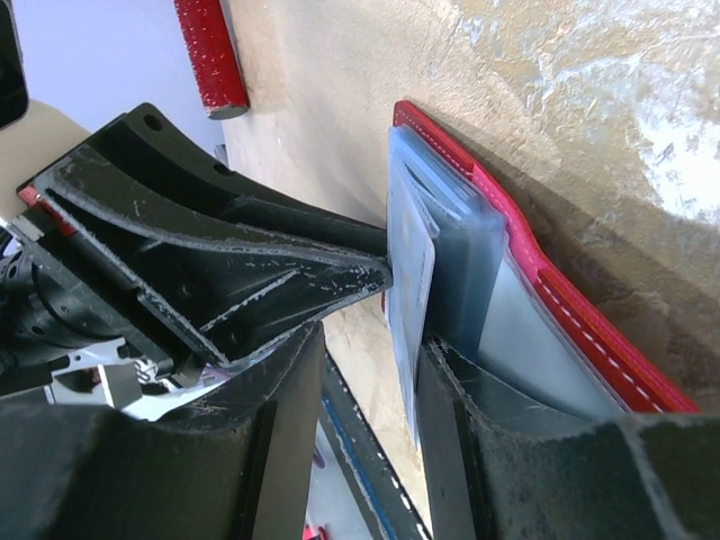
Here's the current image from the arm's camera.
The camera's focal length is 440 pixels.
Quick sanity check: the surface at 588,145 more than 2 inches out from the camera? Yes.
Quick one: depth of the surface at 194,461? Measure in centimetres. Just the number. 5
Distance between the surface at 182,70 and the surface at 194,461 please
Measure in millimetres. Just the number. 645
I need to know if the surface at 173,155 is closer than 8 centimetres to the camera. No.
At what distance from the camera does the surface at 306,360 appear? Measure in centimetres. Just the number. 11
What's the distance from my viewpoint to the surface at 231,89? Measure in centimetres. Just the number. 38
